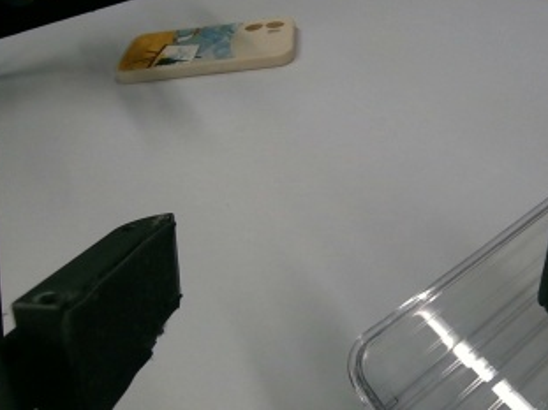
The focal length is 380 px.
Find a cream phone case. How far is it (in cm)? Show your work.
Pixel: (251, 44)
Opposite edges: (120, 60), (293, 40)
Size in pixels = √((293 − 120)² + (60 − 40)²) = 174 px
Actual size ≈ 16.9 cm
Distance from the camera = focal length × actual size ÷ size in pixels = 380 × 16.9 ÷ 174 = 36.9 cm
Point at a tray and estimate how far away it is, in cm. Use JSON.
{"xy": [469, 351], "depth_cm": 16.4}
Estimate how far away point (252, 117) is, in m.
0.30
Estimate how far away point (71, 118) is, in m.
0.33
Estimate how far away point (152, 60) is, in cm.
35.6
